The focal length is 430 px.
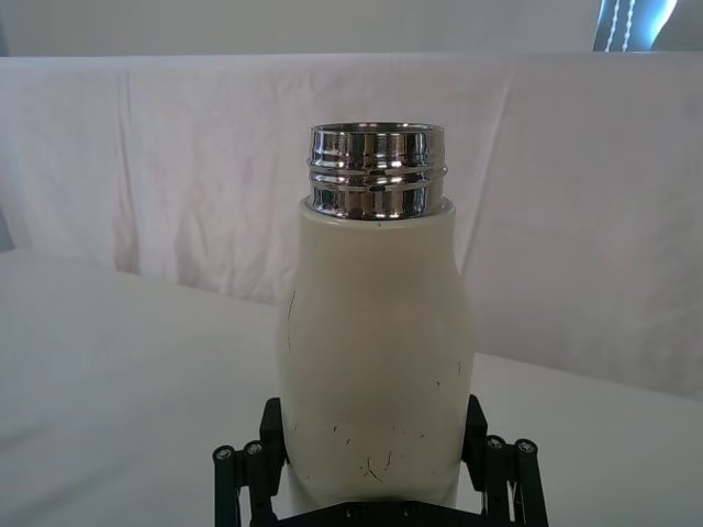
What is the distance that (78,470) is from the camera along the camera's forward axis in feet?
0.97

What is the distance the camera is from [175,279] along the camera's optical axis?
0.70 meters

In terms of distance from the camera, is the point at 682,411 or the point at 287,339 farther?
the point at 682,411

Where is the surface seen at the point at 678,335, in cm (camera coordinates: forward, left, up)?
(44.7, -33.7, -6.8)

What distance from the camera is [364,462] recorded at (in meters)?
0.14

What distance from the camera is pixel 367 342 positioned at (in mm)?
123

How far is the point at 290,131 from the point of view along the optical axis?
21.45 inches

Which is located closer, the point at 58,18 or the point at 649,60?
the point at 649,60

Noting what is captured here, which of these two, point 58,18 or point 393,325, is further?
point 58,18

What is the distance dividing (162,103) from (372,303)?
61.2 centimetres

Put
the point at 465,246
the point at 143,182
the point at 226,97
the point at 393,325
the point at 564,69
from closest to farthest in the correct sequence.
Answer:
1. the point at 393,325
2. the point at 564,69
3. the point at 465,246
4. the point at 226,97
5. the point at 143,182

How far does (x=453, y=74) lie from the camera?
45.4cm

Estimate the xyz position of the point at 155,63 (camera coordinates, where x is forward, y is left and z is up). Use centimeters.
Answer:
(59.7, 27.8, 28.9)

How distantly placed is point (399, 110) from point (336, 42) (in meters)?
0.35

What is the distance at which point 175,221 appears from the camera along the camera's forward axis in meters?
0.66

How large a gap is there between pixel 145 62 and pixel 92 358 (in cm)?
42.1

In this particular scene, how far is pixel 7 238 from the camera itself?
0.84m

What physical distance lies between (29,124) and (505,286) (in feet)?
2.62

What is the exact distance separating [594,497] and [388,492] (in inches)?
9.04

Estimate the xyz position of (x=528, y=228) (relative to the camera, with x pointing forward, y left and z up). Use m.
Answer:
(0.470, -0.189, 0.045)

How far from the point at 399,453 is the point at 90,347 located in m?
0.43

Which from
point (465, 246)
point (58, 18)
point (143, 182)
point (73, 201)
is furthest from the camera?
point (58, 18)

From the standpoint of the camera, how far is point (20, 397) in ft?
1.21
